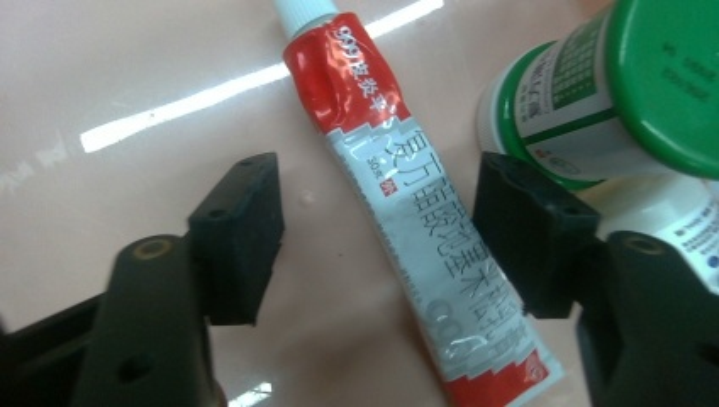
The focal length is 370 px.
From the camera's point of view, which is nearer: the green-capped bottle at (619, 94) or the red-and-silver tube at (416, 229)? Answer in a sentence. In this photo, of the green-capped bottle at (619, 94) and the red-and-silver tube at (416, 229), the one closer to the camera is the green-capped bottle.
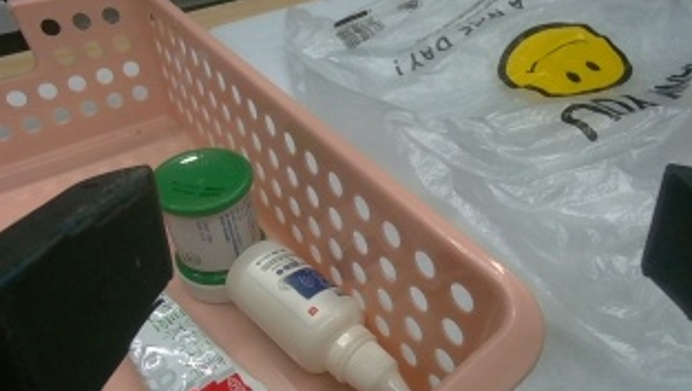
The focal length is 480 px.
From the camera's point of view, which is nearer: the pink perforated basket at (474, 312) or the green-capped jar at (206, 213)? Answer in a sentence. In this photo, of the pink perforated basket at (474, 312) and the green-capped jar at (206, 213), the one closer to the camera is the pink perforated basket.
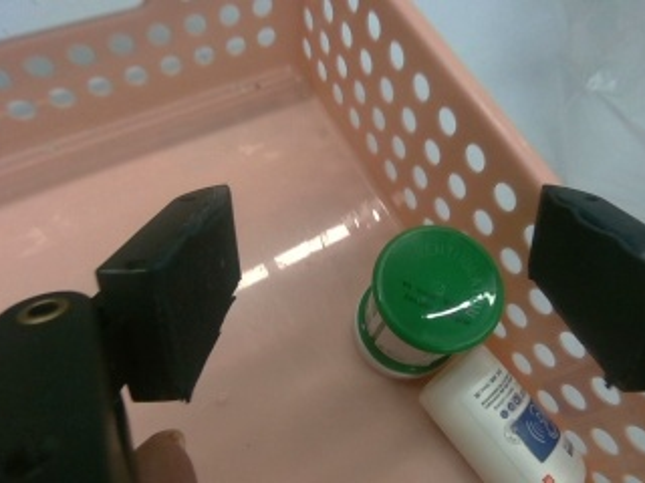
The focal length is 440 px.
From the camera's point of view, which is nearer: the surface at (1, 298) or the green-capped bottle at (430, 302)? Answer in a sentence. In this photo, of the surface at (1, 298) and the green-capped bottle at (430, 302), the one closer to the camera is the green-capped bottle at (430, 302).
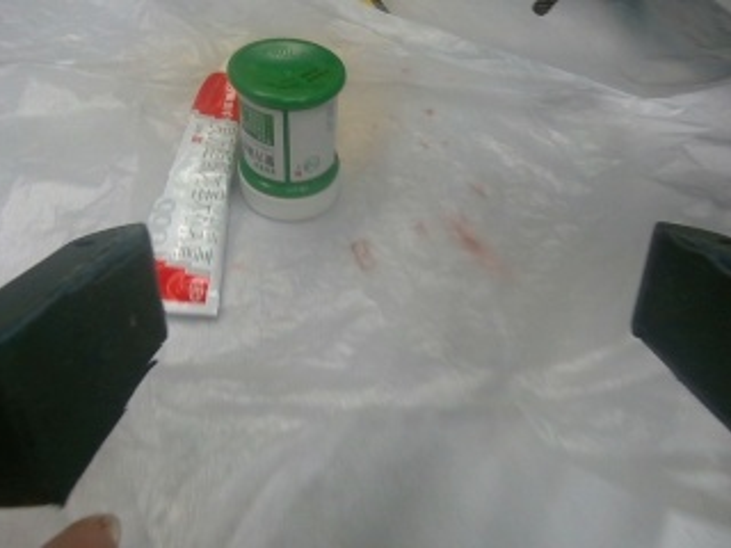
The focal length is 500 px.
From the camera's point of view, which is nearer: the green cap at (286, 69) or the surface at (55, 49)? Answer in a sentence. In this photo, of the green cap at (286, 69) and the surface at (55, 49), the one closer to the camera is the green cap at (286, 69).
